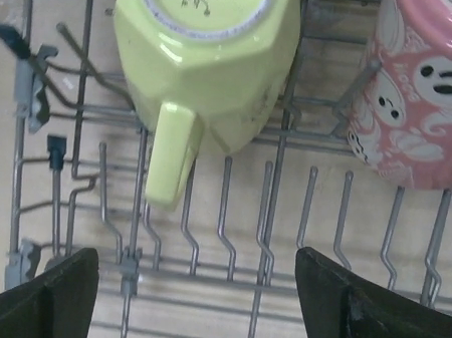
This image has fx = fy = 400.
Question: If a marble started at the pink ghost-pattern mug seen at <439, 89> and rolled straight toward the right edge of the photo, would it cross the photo's centre line?
Answer: No.

Question: A guess about which side of the upside-down pale yellow-green mug seen at <208, 44> the pink ghost-pattern mug seen at <439, 89> is on turned out incorrect. Which side was guessed, left or right?
Answer: Left.

